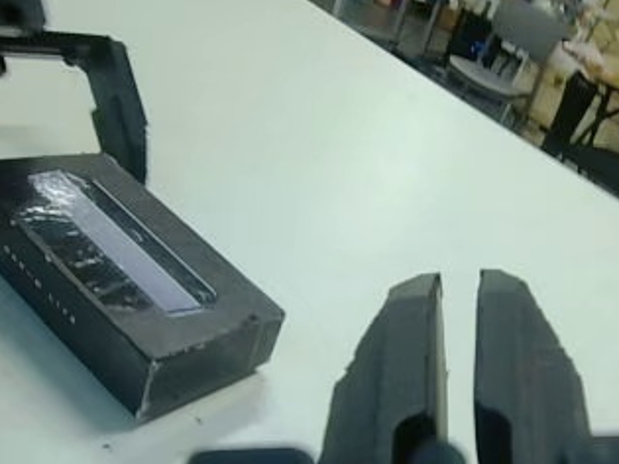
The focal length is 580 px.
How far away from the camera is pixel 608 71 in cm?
253.7

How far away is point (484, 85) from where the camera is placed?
2510 mm

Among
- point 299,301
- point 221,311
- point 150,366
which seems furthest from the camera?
point 299,301

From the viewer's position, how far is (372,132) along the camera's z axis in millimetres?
521

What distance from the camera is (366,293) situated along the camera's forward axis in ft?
0.99

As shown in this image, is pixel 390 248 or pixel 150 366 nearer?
pixel 150 366

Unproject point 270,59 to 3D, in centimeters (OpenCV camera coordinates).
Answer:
(-3.3, -15.9, 59.8)

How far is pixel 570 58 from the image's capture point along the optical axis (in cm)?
248.2

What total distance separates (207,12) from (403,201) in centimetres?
35.3

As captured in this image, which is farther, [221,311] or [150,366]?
[221,311]

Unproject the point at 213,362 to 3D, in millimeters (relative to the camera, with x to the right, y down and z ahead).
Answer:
(-32, 45, 208)

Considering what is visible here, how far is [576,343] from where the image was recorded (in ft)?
1.04

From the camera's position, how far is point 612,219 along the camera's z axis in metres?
0.53

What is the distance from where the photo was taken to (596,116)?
2330 mm

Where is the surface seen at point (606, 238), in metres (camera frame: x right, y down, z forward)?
(0.260, 0.002, 0.481)

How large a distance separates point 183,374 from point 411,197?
263 mm

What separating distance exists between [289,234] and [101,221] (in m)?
0.11

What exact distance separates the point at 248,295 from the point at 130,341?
4.5 cm

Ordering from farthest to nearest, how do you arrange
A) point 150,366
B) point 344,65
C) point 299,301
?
1. point 344,65
2. point 299,301
3. point 150,366

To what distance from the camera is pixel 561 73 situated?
251.2cm

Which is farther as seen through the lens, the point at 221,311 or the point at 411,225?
the point at 411,225

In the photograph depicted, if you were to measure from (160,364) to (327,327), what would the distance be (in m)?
0.10

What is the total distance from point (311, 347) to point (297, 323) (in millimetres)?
16
